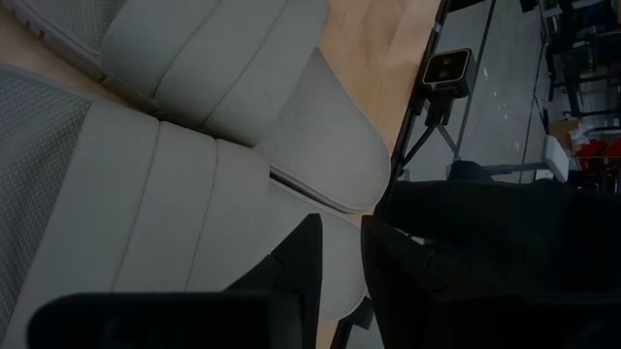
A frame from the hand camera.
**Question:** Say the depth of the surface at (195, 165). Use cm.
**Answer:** Around 12.5 cm.

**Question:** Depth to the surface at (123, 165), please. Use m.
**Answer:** About 0.111 m from the camera.

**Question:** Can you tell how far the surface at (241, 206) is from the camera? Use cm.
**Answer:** About 13.4 cm from the camera.

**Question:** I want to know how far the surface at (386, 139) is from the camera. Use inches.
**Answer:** It's about 12.5 in away.

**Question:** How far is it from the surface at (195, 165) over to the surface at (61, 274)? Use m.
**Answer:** ~0.056 m

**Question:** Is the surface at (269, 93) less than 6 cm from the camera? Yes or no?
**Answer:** No.

